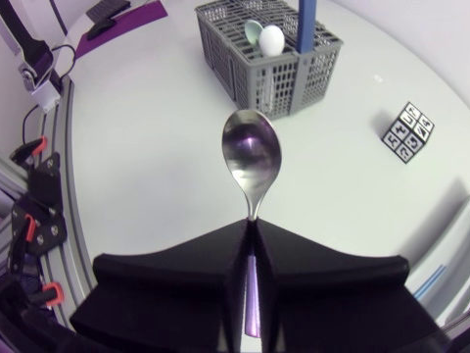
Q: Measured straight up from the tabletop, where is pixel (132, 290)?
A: ~21.6 centimeters
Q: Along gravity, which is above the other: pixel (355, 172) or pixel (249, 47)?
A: pixel (249, 47)
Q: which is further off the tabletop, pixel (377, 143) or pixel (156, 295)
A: pixel (156, 295)
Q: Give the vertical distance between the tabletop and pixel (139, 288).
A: ~21.6 centimeters
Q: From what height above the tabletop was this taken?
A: ~26.4 centimeters
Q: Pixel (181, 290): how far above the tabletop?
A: ~21.7 centimeters
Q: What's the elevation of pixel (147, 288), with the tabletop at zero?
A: ~21.7 centimeters
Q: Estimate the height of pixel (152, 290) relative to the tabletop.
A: ~21.6 centimeters
